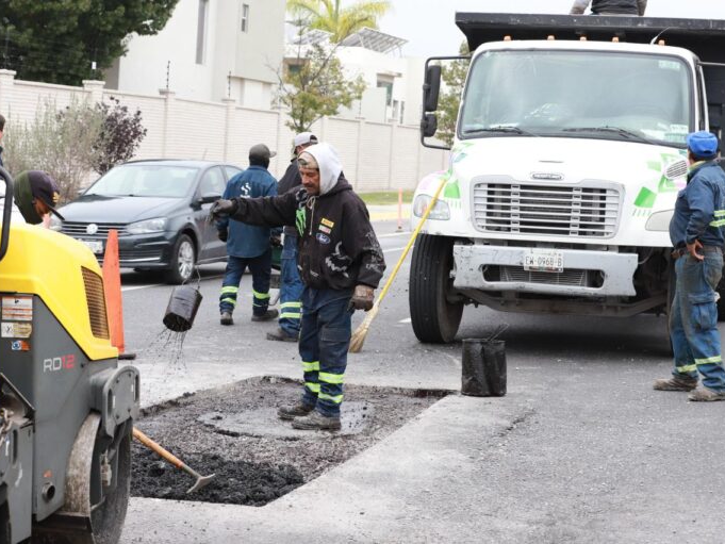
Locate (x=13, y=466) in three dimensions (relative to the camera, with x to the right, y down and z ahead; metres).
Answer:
(-1.08, 0.60, 4.09)

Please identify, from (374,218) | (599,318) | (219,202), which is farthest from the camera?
(374,218)

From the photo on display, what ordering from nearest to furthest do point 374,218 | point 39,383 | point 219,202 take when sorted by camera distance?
point 39,383, point 219,202, point 374,218

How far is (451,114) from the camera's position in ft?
164

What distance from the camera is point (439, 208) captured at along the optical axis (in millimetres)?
11290

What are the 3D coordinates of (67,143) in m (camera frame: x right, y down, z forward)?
(-5.51, -2.41, 24.70)

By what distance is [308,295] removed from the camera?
8.26m

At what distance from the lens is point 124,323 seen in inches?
503

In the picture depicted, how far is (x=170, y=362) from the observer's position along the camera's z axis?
10.5m

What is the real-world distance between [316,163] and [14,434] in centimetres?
417

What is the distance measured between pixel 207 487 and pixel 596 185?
18.0ft

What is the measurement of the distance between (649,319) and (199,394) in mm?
6873

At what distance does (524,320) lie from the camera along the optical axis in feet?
46.6

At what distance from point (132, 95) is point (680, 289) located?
87.0 feet

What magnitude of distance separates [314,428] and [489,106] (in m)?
5.07

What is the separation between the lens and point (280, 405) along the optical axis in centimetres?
897

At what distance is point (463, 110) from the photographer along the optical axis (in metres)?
12.3

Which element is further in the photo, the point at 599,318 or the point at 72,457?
the point at 599,318

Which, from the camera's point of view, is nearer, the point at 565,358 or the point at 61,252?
the point at 61,252

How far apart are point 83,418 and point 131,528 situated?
46.1 inches

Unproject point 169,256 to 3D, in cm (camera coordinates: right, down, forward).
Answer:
(-236, -20, 1622)

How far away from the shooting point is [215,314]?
45.2 ft

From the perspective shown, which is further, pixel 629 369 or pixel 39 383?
pixel 629 369
